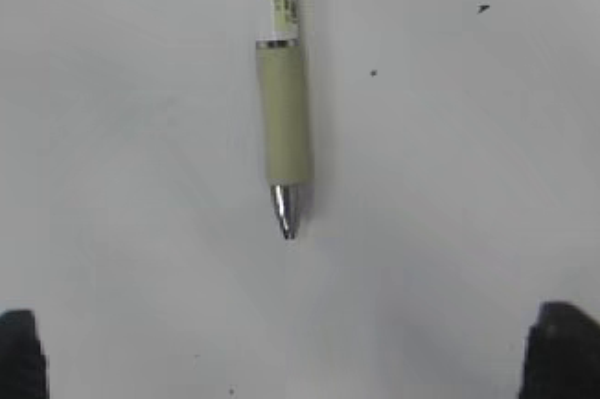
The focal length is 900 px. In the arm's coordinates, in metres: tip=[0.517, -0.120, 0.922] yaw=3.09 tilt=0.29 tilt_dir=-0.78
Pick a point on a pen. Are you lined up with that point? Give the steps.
Pen: pixel (278, 94)
Spot straight below the gripper: (375, 122)
Error right in the image ~ -0.025 m
Error up in the image ~ 0.009 m
Image right, in the arm's axes = (cos(yaw), sin(yaw)) = (cos(3.09), sin(3.09)) = (-0.999, 0.052)
Image up, in the arm's axes = (-sin(yaw), cos(yaw)) = (-0.052, -0.999)
Move = error right * image right + error up * image up = -0.025 * (-0.999, 0.052) + 0.009 * (-0.052, -0.999) = (0.025, -0.010) m
Target = tip + move = (0.517, -0.120) + (0.025, -0.010) = (0.542, -0.130) m
Distance to move = sqrt(0.025**2 + (-0.010)**2) = 0.027 m
Lined up (within 0.02 m)? 0.027 >= 0.02, so no
